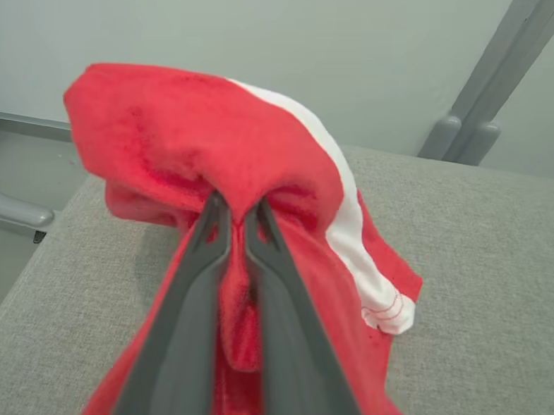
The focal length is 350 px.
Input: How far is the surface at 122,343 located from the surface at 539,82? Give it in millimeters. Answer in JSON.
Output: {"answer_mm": 634}
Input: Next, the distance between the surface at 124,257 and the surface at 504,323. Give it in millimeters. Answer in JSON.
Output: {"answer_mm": 242}
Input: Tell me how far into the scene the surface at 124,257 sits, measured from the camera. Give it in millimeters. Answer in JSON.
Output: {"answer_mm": 226}
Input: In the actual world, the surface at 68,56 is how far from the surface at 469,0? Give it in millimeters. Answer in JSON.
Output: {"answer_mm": 641}
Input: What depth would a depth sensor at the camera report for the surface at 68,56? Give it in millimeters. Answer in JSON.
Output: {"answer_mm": 563}
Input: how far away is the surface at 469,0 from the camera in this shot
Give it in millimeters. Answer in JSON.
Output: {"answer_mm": 458}
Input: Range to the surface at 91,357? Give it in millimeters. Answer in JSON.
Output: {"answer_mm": 184}
